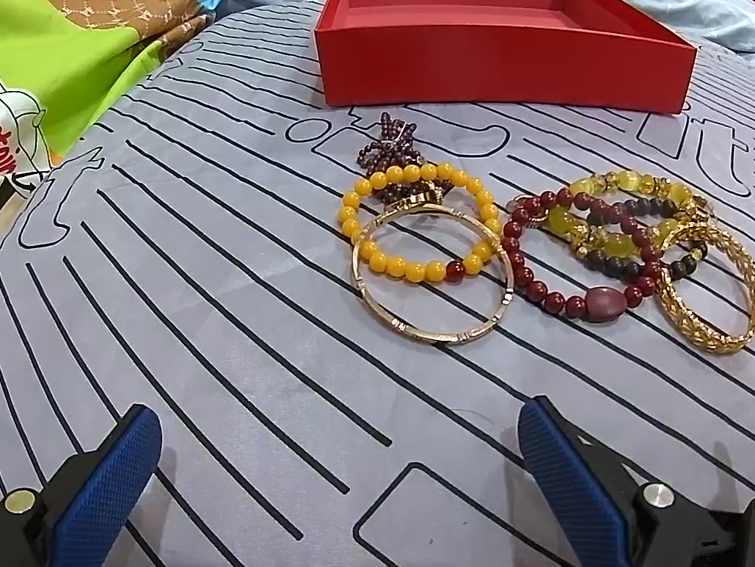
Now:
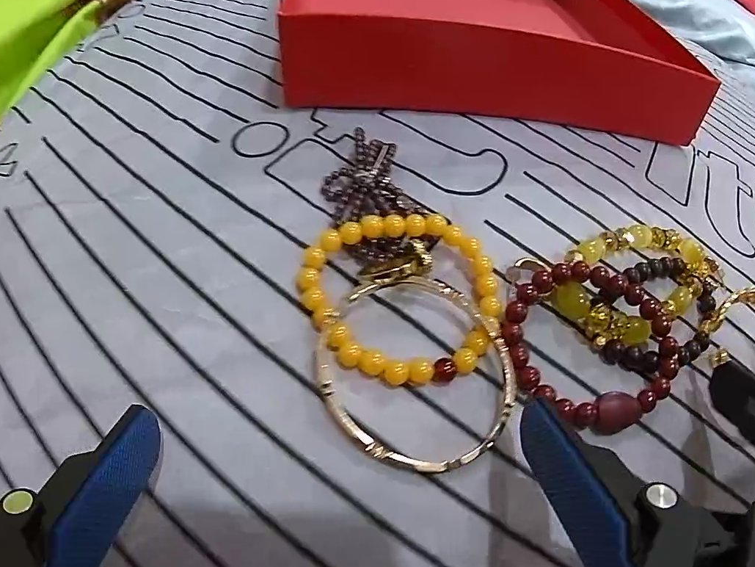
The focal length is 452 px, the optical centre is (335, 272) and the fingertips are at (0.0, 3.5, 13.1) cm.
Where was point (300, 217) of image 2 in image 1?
[340, 178]
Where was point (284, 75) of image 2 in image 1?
[324, 84]
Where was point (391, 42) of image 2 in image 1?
[407, 48]
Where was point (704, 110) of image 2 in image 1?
[687, 77]
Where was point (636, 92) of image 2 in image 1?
[621, 67]
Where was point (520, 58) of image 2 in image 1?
[518, 49]
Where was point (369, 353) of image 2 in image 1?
[393, 259]
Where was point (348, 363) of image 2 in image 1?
[378, 269]
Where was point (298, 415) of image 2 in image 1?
[339, 308]
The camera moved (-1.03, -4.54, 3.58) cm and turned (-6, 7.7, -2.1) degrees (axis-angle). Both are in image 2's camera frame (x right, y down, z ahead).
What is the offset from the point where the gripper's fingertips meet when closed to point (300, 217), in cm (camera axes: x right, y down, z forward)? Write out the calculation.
In image 1: (340, 178)
Lens distortion: small
Without the rotation = (340, 178) rotated by (6, -7.7, 2.1) degrees = (283, 126)
Disparity in y = 126 - 217 = -91 px
Pixels from centre = 126 - 272 = -146 px
Depth = (focal length × move down - pixels from centre × move ahead) / disparity = (452 × (-4.54) - (-146) × 3.58) / (-91) = (-2052.08 - (-522.68)) / (-91) = -1529.4 / (-91) = 16.8 cm
Right of the camera = (x - centre x) × depth / focal length = (300 - 335) × 16.8 / 452 = -1.3 cm
Down from the camera = (y - centre y) × depth / focal length = (217 - 272) × 16.8 / 452 = -2.0 cm
Offset = (right, down, depth) - fingertips = (-1.3, -2.0, 16.8) - (0.0, 3.5, 13.1) = (-1.3, -5.5, 3.7) cm
If I closed now, would that point be between the fingertips? no
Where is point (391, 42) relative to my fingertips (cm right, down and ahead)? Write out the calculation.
In image 1: (407, 48)
Lens distortion: too large to triangulate
Depth by eye ≈ 17.9 cm
Right of the camera ≈ 2.5 cm
Down from the camera ≈ -10.1 cm
Offset = (right, down, depth) - fingertips = (2.5, -10.1, 17.9) - (0.0, 3.5, 13.1) = (2.5, -13.6, 4.8) cm
If I closed now, would that point be between the fingertips? no
